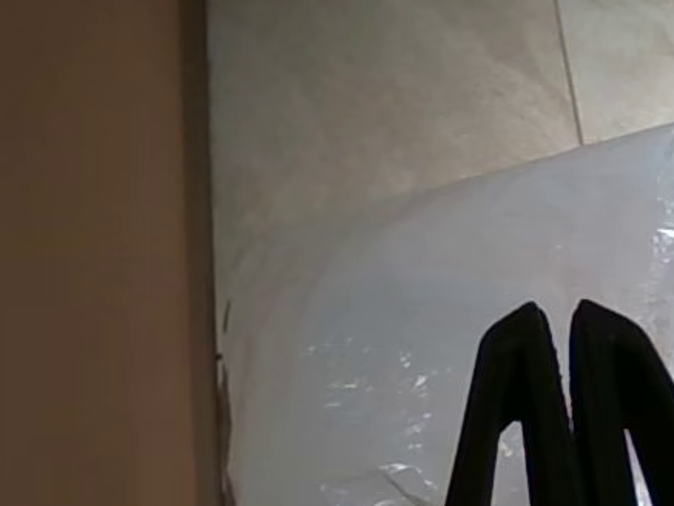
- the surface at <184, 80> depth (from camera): 82.5 centimeters
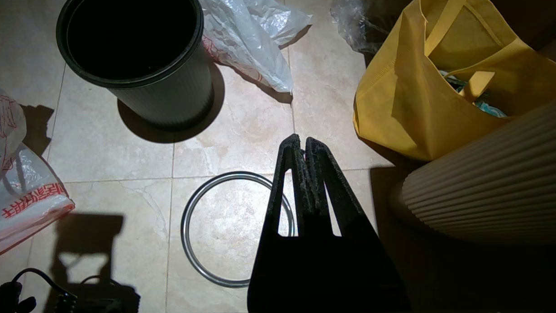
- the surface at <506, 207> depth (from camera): 37.9 centimeters
